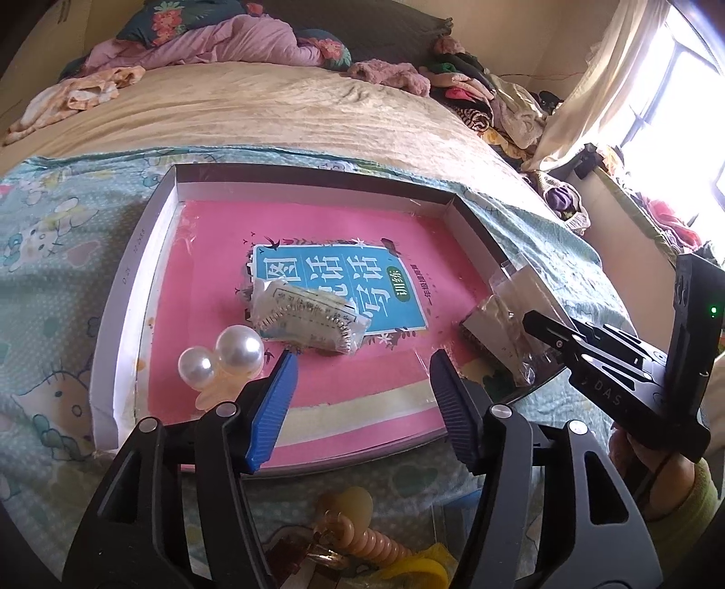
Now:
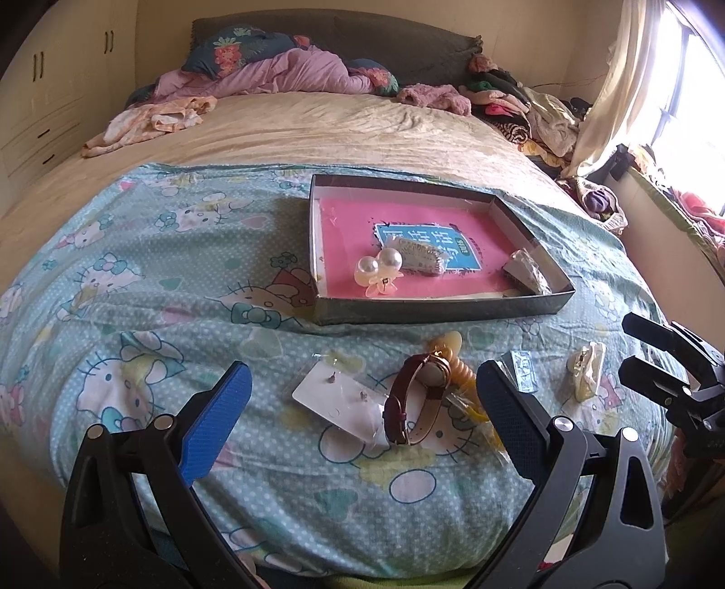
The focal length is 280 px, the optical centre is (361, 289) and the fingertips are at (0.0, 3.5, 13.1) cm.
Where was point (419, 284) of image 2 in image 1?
[309, 376]
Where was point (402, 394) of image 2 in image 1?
out of view
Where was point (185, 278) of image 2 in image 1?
[11, 346]
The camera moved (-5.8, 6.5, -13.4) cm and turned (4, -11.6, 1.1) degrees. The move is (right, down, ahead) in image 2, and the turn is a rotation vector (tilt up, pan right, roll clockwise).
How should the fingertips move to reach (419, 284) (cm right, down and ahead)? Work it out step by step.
In image 1: (309, 376)
Lens distortion: small
Corrected for the turn = (309, 376) rotated by (-4, 11.6, -1.1) degrees = (368, 397)
Shift in y = 397 − 284 = 113 px
Pixels from centre = 397 − 289 = 108 px
Depth = (focal length × move down − pixels from centre × move ahead) ÷ shift = (280 × 6.5 − 108 × (-13.4)) ÷ 113 = (1820 − (-1447.2)) ÷ 113 = 3267.2 ÷ 113 = 28.9 cm
Right of the camera = (x − centre x) × depth ÷ focal length = (419 − 361) × 28.9 ÷ 280 = 6.0 cm
Down from the camera = (y − centre y) × depth ÷ focal length = (284 − 289) × 28.9 ÷ 280 = -0.5 cm
Offset = (right, down, depth) − fingertips = (6.0, -0.5, 28.9) − (0.0, 3.5, 13.1) = (6.0, -4.0, 15.8) cm
Would the fingertips close on that exact spot? no
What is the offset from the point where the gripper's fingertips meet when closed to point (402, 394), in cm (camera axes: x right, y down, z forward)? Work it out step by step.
In image 1: out of view, so can't triangulate
Depth ≈ 17.7 cm
Right of the camera ≈ 2.7 cm
Down from the camera ≈ 7.1 cm
Offset = (right, down, depth) − fingertips = (2.7, 7.1, 17.7) − (0.0, 3.5, 13.1) = (2.7, 3.6, 4.6) cm
Would the fingertips close on that exact spot? no
